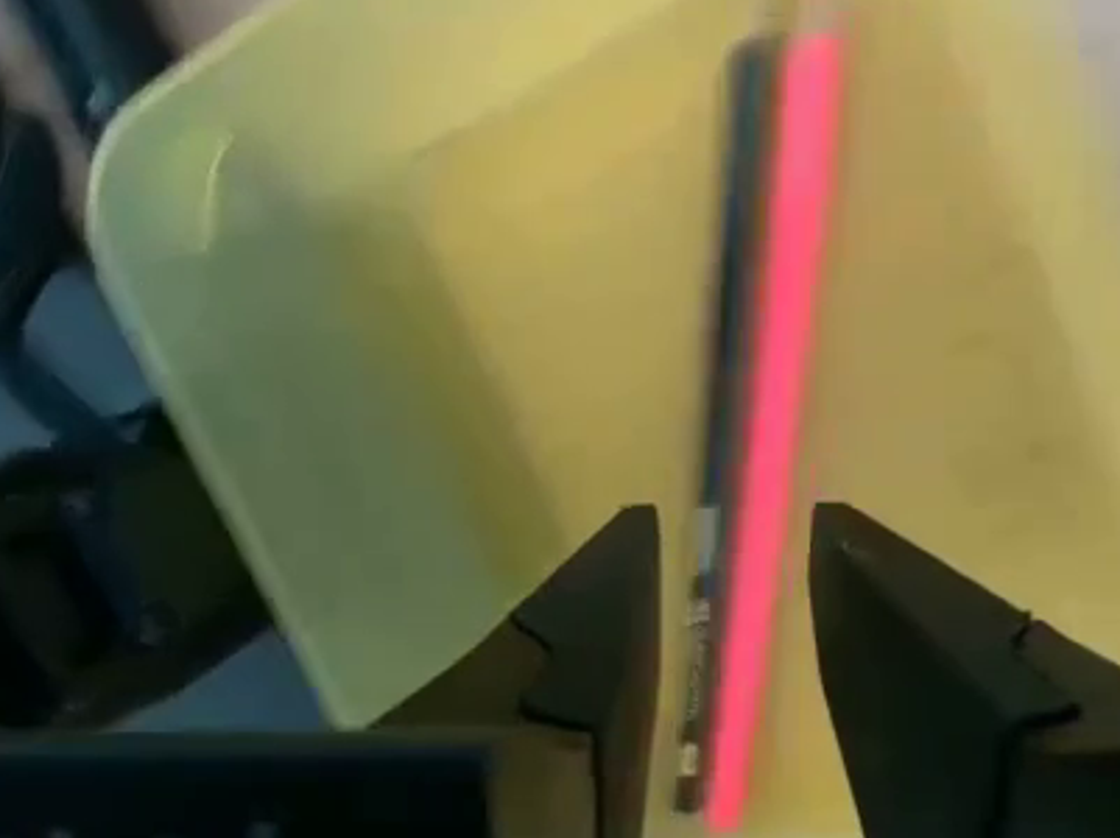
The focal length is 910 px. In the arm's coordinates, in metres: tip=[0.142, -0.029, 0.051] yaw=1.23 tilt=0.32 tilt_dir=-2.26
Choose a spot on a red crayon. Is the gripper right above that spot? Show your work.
Red crayon: pixel (775, 389)
Spot straight below the gripper: (804, 409)
Gap right in the image: about -0.006 m
Gap up in the image: about 0.004 m
Image right, in the arm's axes = (cos(yaw), sin(yaw)) = (cos(1.23), sin(1.23)) = (0.334, 0.942)
Image up, in the arm's axes = (-sin(yaw), cos(yaw)) = (-0.942, 0.334)
Move = gap right * image right + gap up * image up = -0.006 * (0.334, 0.942) + 0.004 * (-0.942, 0.334) = (-0.006, -0.004) m
New position = tip + move = (0.142, -0.029) + (-0.006, -0.004) = (0.136, -0.033) m
Length of the move = sqrt((-0.006)^2 + (-0.004)^2) = 0.007 m
Lined up (within 0.02 m)? 0.007 < 0.02, so yes
